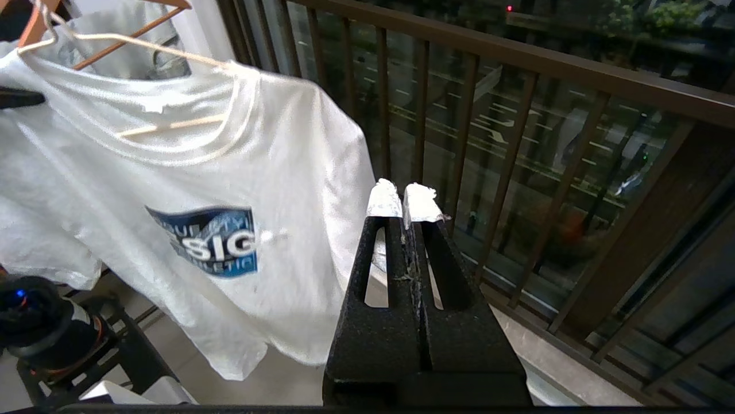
How far is the surface at (157, 393) to the surface at (459, 107)? Use mm.
=> 801
what is distance of the surface at (605, 138) to the camera
Use mm.
=> 682
Estimate the distance from the camera to the surface at (335, 30). Use mm.
=> 949
Check if the surface at (513, 242) is closer to camera than the surface at (575, 223). Yes or no?
=> No
Distance of the surface at (605, 138) relative to the surface at (513, 242)? Use mm.
=> 422
What distance is the surface at (459, 107) from the camera at? Use mm.
=> 875
